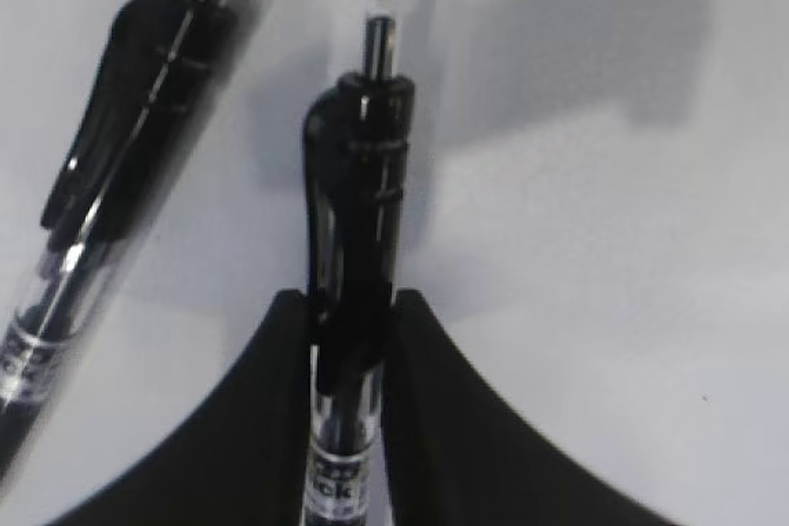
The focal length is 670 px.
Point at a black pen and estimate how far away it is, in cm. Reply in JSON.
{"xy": [357, 124], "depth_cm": 10.0}
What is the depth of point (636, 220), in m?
0.125
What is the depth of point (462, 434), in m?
0.074
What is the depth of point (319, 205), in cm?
10.7
